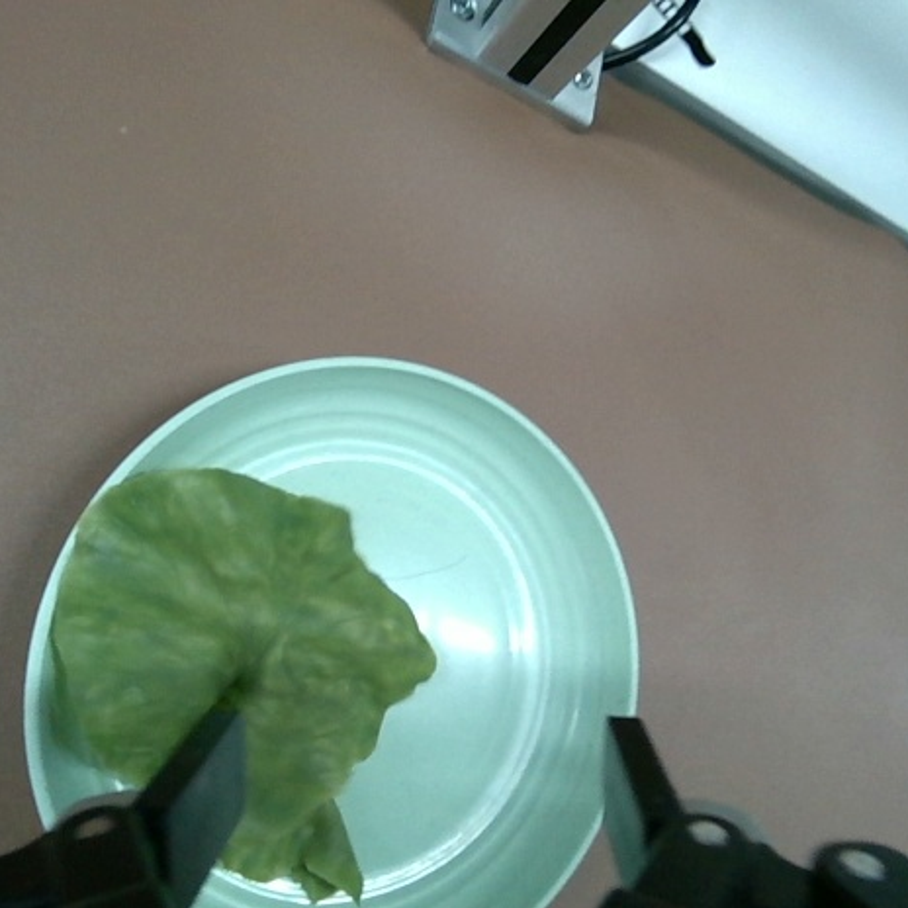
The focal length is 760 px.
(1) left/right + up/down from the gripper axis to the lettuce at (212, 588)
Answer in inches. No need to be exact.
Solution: left: 2 in, then up: 1 in
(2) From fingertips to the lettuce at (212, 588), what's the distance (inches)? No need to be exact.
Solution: 3 in
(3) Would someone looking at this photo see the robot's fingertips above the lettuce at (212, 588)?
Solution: no
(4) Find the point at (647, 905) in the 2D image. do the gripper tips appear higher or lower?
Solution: higher
